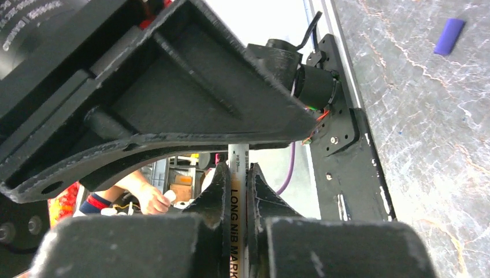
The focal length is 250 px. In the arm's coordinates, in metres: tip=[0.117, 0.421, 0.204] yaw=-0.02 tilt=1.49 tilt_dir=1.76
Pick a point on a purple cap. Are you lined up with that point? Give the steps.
Purple cap: pixel (455, 24)
Where the gripper would land if lowered vertically: (241, 167)
Error right in the image ≈ 0.059 m
Error up in the image ≈ 0.143 m
Image right, in the arm's axes = (cos(yaw), sin(yaw)) = (cos(-0.02), sin(-0.02)) = (1.000, -0.020)
Image up, in the arm's axes = (-sin(yaw), cos(yaw)) = (0.020, 1.000)
Move = error right × image right + error up × image up = 0.059 × (1.000, -0.020) + 0.143 × (0.020, 1.000) = (0.062, 0.142) m
Goal = tip + move = (0.117, 0.421) + (0.062, 0.142) = (0.179, 0.563) m
Length of the move = √(0.062² + 0.142²) = 0.155 m
Lined up (within 0.02 m)? 0.155 ≥ 0.02, so no
